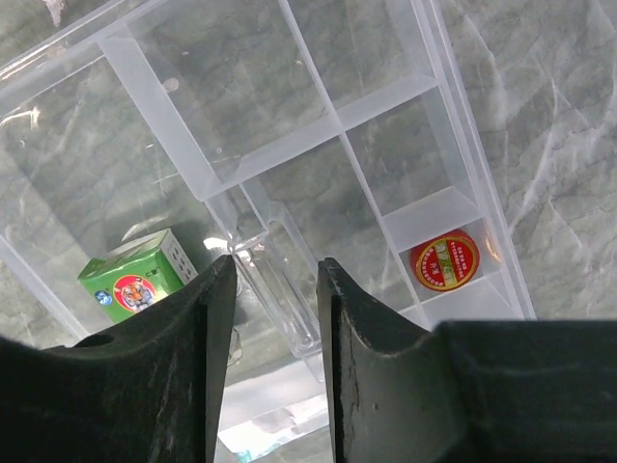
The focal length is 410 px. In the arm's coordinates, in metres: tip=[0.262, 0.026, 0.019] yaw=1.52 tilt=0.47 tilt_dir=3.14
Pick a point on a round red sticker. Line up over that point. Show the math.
Round red sticker: pixel (445, 263)
Going straight down, the gripper lands at: (286, 243)
Offset right in the picture ≈ 0.062 m
Offset up in the picture ≈ -0.006 m
Picture right, in the arm's axes = (cos(yaw), sin(yaw)) = (cos(1.52), sin(1.52)) = (0.051, 0.999)
Picture up, in the arm's axes = (-sin(yaw), cos(yaw)) = (-0.999, 0.051)
Move = offset right × picture right + offset up × picture up = 0.062 × (0.051, 0.999) + (-0.006) × (-0.999, 0.051) = (0.009, 0.062) m
Target = tip + move = (0.262, 0.026) + (0.009, 0.062) = (0.271, 0.088) m
Length of the move = √(0.009² + 0.062²) = 0.063 m
Already lined up (within 0.02 m)? 0.063 ≥ 0.02, so no
